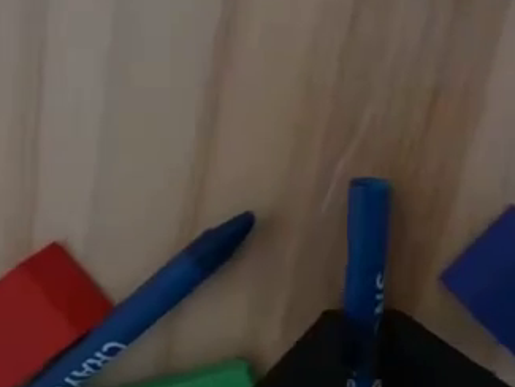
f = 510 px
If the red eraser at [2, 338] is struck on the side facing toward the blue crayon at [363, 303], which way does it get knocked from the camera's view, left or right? Left.
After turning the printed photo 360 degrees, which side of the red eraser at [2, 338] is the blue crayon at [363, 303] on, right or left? Right.
